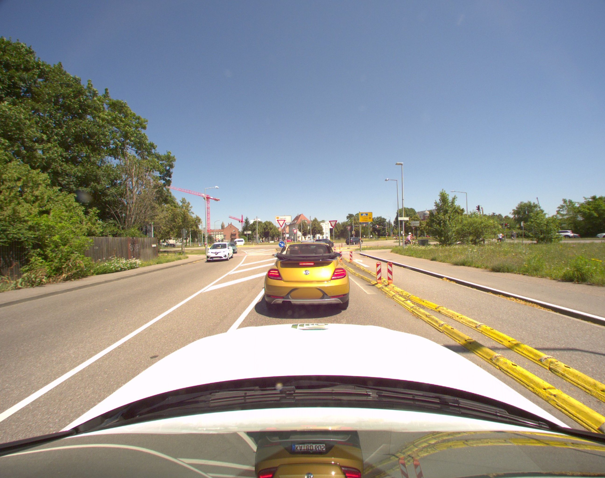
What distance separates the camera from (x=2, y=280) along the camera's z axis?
823cm

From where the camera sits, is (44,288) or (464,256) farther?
(464,256)

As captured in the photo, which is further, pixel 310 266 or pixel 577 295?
pixel 577 295

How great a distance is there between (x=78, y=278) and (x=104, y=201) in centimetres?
1067

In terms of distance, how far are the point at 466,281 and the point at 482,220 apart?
2041 centimetres

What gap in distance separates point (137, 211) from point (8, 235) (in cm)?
864

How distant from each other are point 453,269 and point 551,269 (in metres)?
2.79

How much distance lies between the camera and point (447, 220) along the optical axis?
74.6ft

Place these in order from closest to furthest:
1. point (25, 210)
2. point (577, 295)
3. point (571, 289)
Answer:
point (577, 295), point (571, 289), point (25, 210)

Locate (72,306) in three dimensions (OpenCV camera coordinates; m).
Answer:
(-6.30, 1.82, 6.09)

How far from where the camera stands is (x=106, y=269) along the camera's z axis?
12.2 m

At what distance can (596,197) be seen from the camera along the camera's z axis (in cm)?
4167

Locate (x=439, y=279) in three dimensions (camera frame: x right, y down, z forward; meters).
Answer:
(4.85, 1.49, 8.28)

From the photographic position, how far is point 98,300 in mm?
6528

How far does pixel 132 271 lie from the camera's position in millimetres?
12859

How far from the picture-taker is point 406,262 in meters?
12.5

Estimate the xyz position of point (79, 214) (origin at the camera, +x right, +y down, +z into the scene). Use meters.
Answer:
(-12.65, -1.29, 12.62)

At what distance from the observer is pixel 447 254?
1259cm

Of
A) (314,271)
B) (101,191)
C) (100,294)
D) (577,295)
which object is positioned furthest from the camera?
(101,191)

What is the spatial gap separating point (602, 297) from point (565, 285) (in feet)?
3.81

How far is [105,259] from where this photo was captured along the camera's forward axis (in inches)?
515

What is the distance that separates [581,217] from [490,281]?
219ft
